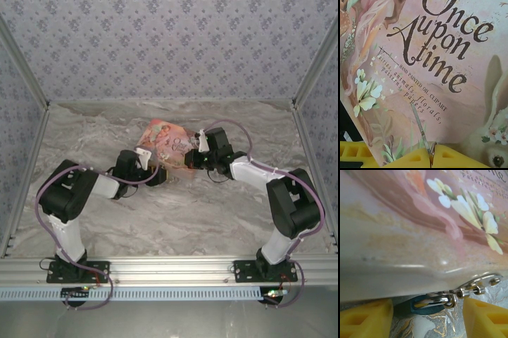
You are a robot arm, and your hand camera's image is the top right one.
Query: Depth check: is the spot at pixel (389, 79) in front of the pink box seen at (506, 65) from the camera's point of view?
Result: No.
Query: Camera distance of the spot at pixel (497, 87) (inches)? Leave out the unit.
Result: 3.6
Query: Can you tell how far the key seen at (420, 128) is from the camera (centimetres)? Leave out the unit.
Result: 11.2
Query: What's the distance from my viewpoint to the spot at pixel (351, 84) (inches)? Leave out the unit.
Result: 6.0
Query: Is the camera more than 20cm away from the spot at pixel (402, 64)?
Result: No.
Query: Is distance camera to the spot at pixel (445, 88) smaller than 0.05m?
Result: No.
